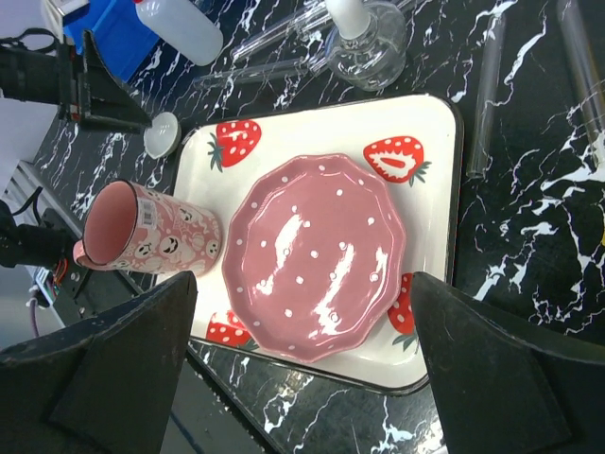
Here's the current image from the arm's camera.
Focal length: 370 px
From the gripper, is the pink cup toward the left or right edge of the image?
left
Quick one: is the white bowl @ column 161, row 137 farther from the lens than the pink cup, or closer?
farther
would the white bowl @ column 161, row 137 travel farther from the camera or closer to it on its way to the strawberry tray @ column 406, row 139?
closer
